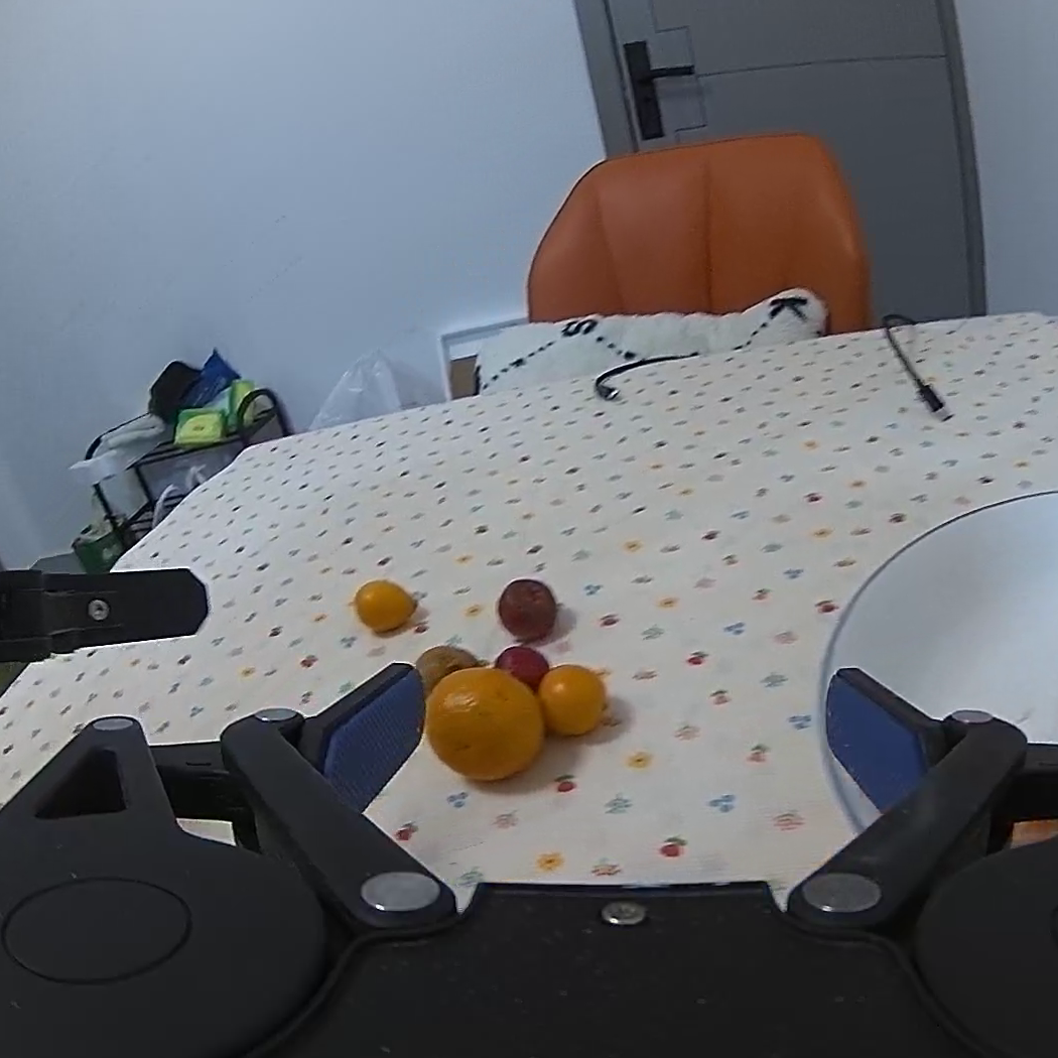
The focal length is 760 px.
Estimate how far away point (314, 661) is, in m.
0.318
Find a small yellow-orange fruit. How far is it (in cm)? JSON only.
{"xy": [383, 605], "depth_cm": 32.5}
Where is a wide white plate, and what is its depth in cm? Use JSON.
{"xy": [1006, 577], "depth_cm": 24.4}
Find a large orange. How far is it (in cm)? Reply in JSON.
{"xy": [484, 723], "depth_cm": 22.4}
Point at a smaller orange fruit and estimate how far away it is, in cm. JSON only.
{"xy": [572, 698], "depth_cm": 24.5}
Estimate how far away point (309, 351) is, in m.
1.835
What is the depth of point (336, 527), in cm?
44.3
